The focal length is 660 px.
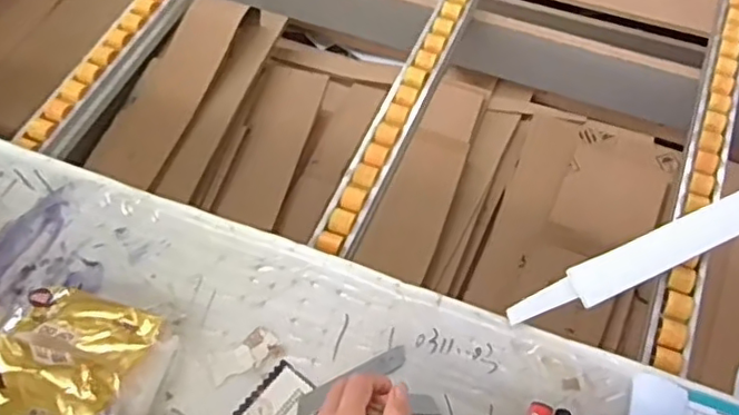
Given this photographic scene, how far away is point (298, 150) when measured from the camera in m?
1.430

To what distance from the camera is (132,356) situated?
1.816 ft

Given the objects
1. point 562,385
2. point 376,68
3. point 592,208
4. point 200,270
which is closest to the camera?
point 562,385

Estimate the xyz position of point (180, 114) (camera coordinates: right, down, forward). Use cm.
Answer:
(-36.4, -18.3, 133.0)

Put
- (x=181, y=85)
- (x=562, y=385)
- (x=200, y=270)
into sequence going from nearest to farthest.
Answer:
(x=562, y=385), (x=200, y=270), (x=181, y=85)

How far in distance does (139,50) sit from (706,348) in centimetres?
100.2

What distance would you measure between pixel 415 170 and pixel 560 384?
833 millimetres

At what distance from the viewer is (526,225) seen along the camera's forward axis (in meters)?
1.258

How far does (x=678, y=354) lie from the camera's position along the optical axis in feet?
1.916

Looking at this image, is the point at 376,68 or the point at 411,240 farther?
the point at 376,68

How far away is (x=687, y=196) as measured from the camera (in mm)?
669

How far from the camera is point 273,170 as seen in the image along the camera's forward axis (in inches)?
54.22

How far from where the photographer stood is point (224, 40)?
141.1 cm

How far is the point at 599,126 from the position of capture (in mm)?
1389

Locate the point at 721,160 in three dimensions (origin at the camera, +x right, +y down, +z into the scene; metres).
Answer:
(0.386, -0.051, 0.683)

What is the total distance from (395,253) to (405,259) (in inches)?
0.94

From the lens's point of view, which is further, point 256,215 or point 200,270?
point 256,215

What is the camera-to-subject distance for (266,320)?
1.990 ft

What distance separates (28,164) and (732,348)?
3.584 feet

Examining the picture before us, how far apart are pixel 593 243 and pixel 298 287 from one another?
76.6 cm

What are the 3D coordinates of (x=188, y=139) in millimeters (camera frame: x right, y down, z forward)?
(-338, -129, 1290)

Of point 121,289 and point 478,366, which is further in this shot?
point 121,289

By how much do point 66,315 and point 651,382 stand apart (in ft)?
1.609
